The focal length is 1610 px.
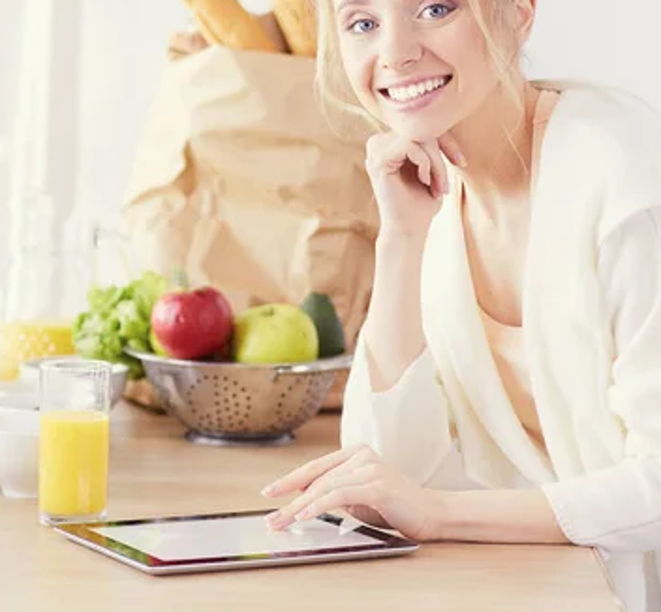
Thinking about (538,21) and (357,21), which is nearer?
(357,21)

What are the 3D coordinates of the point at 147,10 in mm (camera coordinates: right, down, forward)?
(-395, -638, 3470)

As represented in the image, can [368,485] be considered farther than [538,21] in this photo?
No

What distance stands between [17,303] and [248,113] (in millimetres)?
384

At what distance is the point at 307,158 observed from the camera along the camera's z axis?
2.07m

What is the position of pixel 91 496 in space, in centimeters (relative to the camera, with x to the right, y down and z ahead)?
(-21, 17, 142)

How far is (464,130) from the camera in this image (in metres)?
1.68

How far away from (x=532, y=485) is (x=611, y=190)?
401mm

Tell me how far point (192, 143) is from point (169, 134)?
6 cm

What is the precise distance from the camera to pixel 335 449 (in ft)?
5.93

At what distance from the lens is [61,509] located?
141cm

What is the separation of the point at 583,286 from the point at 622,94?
0.24 m

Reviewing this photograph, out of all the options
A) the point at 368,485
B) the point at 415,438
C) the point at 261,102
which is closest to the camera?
the point at 368,485

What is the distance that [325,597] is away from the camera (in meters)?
1.21

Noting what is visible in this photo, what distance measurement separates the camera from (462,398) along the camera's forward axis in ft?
5.66

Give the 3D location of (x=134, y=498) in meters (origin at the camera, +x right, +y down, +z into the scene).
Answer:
(-0.19, 0.18, 1.53)

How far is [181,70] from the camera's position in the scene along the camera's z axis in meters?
2.11

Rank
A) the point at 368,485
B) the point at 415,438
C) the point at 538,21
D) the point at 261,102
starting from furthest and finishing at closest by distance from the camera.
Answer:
the point at 538,21
the point at 261,102
the point at 415,438
the point at 368,485

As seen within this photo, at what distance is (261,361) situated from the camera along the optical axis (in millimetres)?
1772

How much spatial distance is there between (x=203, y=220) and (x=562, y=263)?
71cm

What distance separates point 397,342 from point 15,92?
226 cm

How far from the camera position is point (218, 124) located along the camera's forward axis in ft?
6.75

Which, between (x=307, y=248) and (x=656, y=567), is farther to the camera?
(x=307, y=248)
